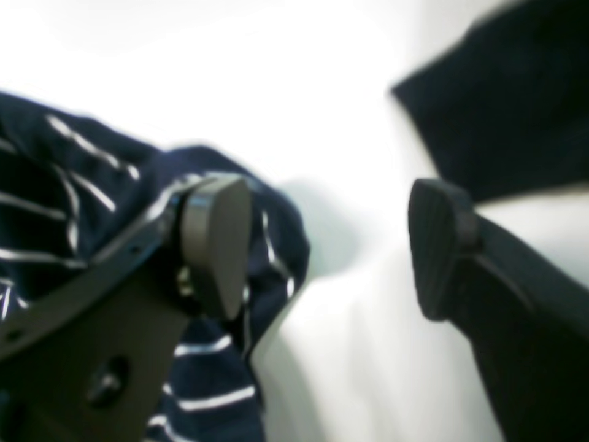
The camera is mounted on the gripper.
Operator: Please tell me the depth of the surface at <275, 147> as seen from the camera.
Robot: 22.1 cm
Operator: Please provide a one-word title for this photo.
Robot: Fabric
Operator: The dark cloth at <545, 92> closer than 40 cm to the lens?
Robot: Yep
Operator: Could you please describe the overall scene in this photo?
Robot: Two dark gripper fingers reach in from the lower part of the view over a bright white surface. A crumpled navy fabric with white stripes lies on the left, partly behind one of the fingers. A plain dark piece of material is visible at the upper right, and the image is somewhat blurry.
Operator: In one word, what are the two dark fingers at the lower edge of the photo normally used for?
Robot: Grasping
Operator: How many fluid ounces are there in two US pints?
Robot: There are 32 US fluid ounces in two US pints.
